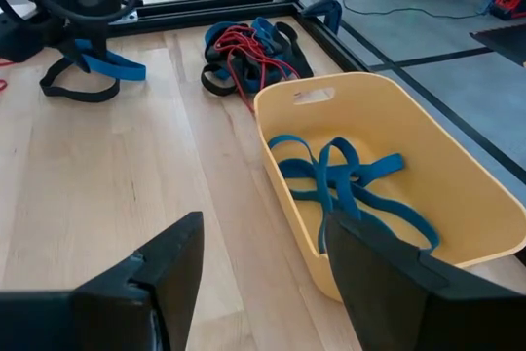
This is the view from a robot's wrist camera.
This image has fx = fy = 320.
Do we move right or left to line up with the yellow basket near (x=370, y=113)?
right
Question for the scene: gripper goes 14 inches ahead in its facing direction — is the yellow basket still beyond it?
no
